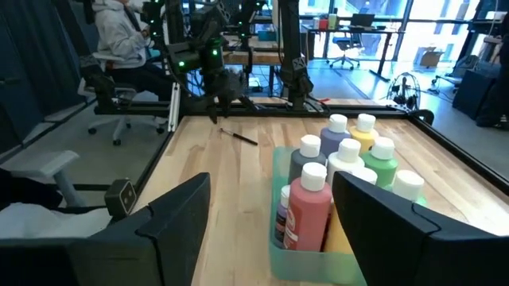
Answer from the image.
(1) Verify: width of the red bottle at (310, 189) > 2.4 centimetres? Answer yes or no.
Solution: yes
